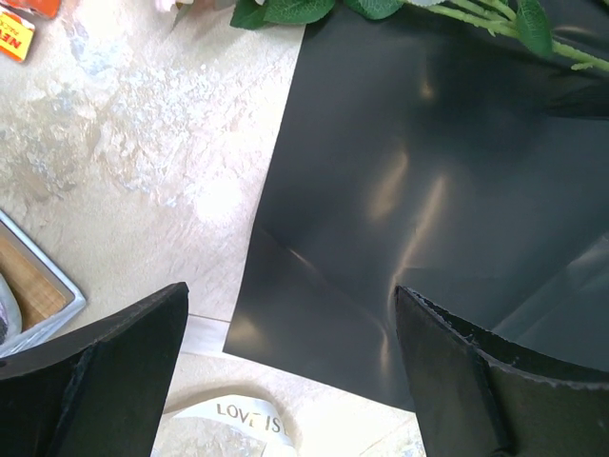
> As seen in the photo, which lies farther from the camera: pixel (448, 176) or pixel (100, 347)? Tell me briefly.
Pixel (448, 176), I'd say.
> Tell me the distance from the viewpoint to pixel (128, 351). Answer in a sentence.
The camera is 10 centimeters from pixel (128, 351).
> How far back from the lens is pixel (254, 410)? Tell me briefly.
25 centimeters, roughly.
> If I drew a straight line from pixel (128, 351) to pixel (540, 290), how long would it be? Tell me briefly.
Approximately 26 centimeters.
